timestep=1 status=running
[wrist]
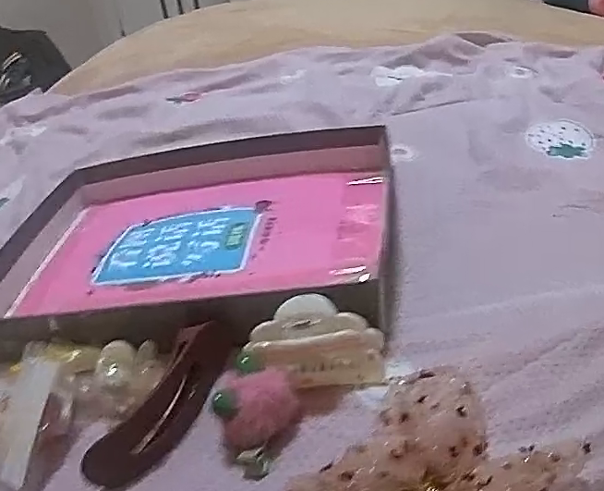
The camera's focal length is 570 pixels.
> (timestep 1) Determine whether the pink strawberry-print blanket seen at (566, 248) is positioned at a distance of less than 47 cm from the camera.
Yep.
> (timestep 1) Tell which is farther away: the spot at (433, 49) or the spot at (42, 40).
The spot at (42, 40).
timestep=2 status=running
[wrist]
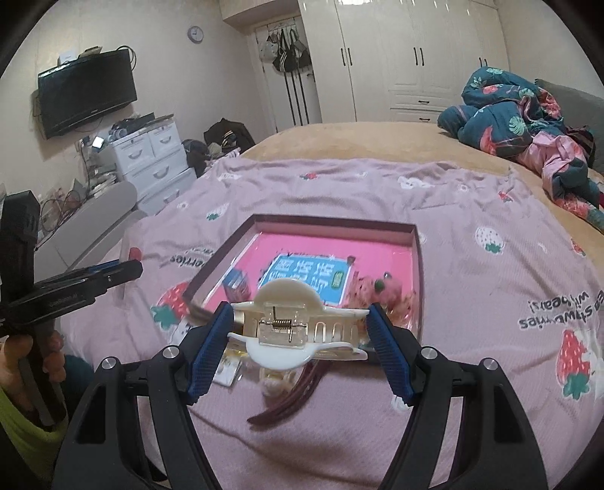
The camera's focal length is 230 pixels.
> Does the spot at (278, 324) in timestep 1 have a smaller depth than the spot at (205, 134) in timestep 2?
Yep.
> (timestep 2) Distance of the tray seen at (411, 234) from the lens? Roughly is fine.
Around 35 cm.
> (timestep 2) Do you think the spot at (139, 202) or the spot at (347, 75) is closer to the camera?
The spot at (139, 202).
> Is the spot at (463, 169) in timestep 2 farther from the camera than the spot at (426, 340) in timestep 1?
Yep.
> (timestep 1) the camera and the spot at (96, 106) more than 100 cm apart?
Nope.
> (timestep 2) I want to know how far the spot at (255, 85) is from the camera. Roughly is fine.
Around 274 cm.
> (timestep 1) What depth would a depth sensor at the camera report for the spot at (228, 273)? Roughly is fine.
Around 39 cm.
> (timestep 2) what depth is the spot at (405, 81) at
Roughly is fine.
Around 182 cm.
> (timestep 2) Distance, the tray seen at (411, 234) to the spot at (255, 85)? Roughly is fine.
Around 346 cm.
